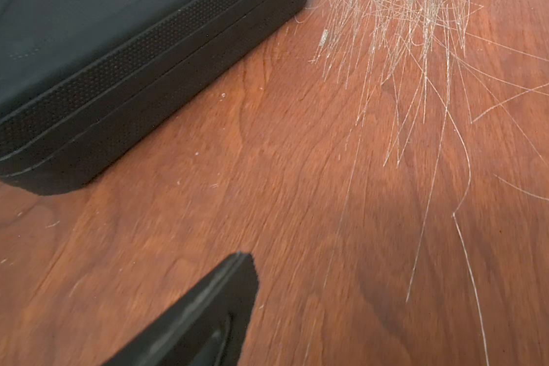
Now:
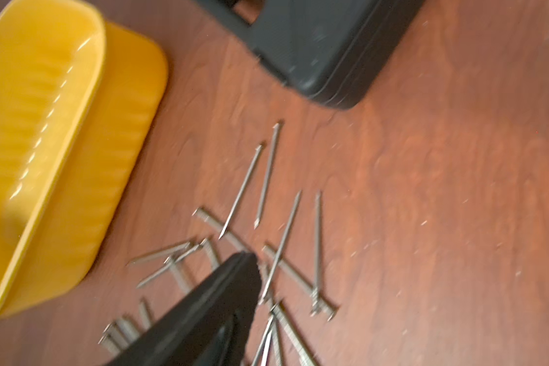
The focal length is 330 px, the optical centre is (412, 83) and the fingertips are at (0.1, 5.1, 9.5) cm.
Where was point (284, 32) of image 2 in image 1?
out of view
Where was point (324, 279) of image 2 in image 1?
out of view
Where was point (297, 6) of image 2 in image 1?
[8, 17]
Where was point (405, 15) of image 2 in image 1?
[191, 75]
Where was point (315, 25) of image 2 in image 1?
[22, 37]
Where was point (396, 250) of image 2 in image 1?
out of view
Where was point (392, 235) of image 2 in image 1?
out of view
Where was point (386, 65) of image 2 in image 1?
[151, 138]
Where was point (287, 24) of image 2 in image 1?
out of view
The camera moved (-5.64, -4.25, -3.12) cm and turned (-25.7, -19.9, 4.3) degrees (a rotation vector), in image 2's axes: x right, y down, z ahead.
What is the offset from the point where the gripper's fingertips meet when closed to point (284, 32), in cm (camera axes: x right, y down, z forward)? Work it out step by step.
In image 1: out of view, so can't triangulate
Depth ≈ 20.2 cm
Right of the camera ≈ -7.8 cm
Down from the camera ≈ -2.9 cm
Offset = (right, down, depth) − fingertips = (-7.8, -2.9, 20.2) − (0.1, 5.1, 9.5) = (-7.9, -8.0, 10.7) cm
Would the fingertips close on that exact spot? no
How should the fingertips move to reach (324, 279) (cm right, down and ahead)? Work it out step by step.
In image 1: out of view, so can't triangulate
Depth ≈ 23.2 cm
Right of the camera ≈ -6.1 cm
Down from the camera ≈ 12.8 cm
Offset = (right, down, depth) − fingertips = (-6.1, 12.8, 23.2) − (0.1, 5.1, 9.5) = (-6.2, 7.7, 13.7) cm
Would the fingertips close on that exact spot? no
